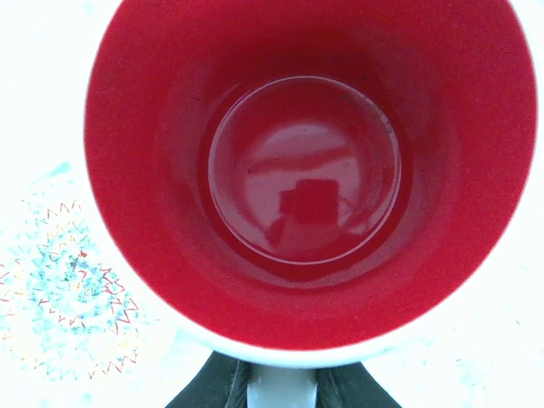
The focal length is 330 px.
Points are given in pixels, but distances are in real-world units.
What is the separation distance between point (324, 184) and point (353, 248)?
25 millimetres

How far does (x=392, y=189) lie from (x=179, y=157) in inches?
2.76

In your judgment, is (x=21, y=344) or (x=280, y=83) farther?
(x=21, y=344)

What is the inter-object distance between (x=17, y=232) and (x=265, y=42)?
0.509ft

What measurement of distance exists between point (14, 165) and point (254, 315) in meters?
0.173

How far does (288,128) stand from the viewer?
0.123m

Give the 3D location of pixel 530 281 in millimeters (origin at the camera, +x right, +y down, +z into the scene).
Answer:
(121, 37, 156)

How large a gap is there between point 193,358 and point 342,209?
0.110 m

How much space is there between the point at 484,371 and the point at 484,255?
0.140m

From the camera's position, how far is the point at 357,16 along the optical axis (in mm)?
86

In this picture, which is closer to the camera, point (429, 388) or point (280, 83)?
point (280, 83)

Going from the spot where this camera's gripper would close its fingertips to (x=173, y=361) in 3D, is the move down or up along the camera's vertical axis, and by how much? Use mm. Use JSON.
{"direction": "down", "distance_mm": 44}

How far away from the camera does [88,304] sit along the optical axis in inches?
6.44

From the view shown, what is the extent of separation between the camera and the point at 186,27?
7.8cm

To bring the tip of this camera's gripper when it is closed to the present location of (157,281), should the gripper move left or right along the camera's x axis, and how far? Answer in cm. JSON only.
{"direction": "left", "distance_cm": 2.3}

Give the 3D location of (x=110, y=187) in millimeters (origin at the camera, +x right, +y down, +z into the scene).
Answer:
(-32, -3, 65)

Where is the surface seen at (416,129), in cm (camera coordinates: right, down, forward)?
(4.3, -2.3, 10.0)

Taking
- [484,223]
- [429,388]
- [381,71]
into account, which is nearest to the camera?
[484,223]

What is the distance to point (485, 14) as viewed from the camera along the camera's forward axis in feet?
0.204

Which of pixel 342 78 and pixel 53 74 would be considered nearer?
pixel 342 78

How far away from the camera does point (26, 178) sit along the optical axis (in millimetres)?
171

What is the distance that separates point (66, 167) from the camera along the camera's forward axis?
16.8 cm

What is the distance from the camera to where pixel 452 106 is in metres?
0.081

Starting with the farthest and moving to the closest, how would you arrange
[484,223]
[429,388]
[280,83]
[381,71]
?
[429,388]
[280,83]
[381,71]
[484,223]

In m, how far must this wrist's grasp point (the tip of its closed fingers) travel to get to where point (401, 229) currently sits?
0.046

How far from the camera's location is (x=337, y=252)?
115mm

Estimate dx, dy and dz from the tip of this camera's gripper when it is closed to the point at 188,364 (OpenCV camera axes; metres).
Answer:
(-0.046, 0.045, 0.071)
